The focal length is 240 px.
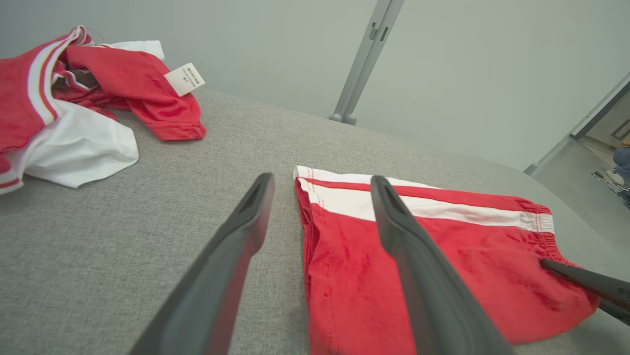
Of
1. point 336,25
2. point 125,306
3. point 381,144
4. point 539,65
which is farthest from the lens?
point 539,65

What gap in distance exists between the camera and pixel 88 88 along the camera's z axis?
215 mm

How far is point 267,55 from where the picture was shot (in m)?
0.585

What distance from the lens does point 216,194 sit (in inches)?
7.98

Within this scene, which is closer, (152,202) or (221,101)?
(152,202)

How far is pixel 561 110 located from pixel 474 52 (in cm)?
49.5

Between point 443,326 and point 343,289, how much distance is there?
131 mm

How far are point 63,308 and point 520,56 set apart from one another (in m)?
1.010

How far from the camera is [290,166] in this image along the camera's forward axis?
260 mm

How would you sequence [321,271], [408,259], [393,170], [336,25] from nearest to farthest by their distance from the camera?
[408,259] → [321,271] → [393,170] → [336,25]

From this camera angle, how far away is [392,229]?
0.257ft

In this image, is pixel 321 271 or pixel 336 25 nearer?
pixel 321 271

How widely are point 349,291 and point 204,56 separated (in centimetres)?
60.4

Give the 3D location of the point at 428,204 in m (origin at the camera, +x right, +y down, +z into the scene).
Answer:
(0.127, 0.038, 0.266)

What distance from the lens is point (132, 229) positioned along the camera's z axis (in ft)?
0.526

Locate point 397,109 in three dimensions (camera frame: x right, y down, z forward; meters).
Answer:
(0.256, -0.189, 0.746)

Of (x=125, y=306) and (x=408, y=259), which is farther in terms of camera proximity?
(x=125, y=306)

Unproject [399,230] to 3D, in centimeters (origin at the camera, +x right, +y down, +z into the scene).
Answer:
(2.7, 1.9, 7.5)

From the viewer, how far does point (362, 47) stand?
604 mm

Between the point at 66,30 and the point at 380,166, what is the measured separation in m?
0.719

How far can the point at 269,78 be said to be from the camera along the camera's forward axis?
2.037ft

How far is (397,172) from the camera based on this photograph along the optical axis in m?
0.322

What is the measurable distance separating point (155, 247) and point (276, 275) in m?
0.083
